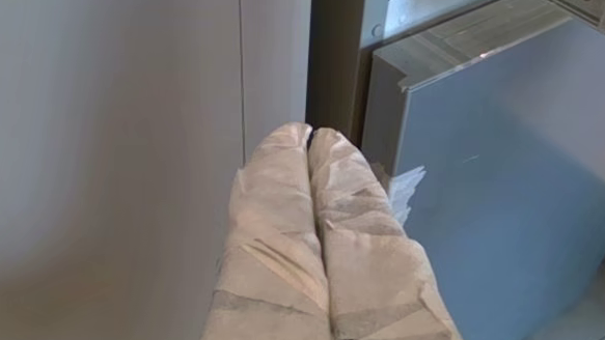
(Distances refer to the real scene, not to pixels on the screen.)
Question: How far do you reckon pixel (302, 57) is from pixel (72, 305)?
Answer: 29.7 centimeters

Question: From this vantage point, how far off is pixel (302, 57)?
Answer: 57.8 centimeters

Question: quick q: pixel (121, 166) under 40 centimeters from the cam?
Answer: nope

